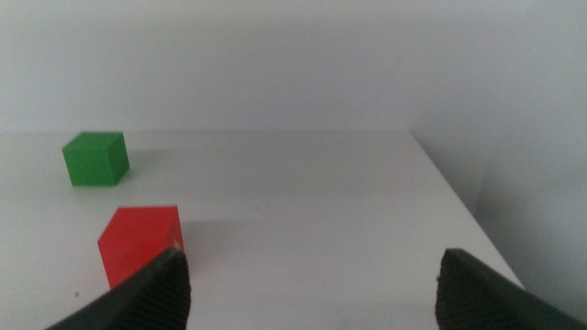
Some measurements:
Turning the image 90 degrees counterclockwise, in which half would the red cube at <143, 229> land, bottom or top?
Bottom
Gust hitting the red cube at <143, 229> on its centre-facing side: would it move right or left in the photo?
Left
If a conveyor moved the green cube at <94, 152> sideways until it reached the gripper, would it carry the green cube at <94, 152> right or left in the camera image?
Right
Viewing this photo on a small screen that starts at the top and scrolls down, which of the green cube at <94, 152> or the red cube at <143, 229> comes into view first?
The green cube
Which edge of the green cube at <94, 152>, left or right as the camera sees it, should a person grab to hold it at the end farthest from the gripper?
Left
